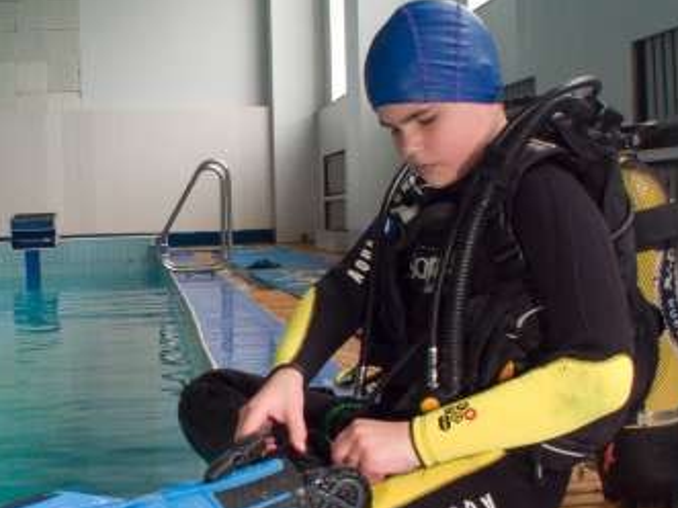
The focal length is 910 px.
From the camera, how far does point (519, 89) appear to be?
280 inches

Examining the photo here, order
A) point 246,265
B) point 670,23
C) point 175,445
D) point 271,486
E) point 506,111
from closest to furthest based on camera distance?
point 271,486 < point 506,111 < point 175,445 < point 670,23 < point 246,265

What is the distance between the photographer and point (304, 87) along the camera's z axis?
1268 cm

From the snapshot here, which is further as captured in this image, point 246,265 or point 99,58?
point 99,58

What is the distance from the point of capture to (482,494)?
4.82ft

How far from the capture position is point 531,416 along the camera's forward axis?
127cm

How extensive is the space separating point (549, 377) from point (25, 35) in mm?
12046

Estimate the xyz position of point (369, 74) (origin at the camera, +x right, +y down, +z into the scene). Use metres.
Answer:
(0.04, -0.27, 1.40)

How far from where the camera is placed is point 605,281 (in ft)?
4.27

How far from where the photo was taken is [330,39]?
1242 cm

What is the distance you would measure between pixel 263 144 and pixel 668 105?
7.73 m

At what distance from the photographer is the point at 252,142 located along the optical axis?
12.7 meters

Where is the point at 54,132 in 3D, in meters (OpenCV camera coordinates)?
(-3.87, -1.66, 12.00)

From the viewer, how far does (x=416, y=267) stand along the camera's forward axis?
1.54 m

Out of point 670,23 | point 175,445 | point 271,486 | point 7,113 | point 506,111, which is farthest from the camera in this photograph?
point 7,113

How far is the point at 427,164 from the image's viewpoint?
1.48 m

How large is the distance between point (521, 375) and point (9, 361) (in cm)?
441

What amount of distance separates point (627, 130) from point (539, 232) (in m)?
0.57

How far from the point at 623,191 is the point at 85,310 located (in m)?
6.56

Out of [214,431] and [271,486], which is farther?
[214,431]

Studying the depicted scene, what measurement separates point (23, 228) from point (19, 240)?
6.4 inches

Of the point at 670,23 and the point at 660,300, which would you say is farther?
the point at 670,23

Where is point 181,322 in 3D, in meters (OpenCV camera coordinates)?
(-1.06, 0.46, 5.97)
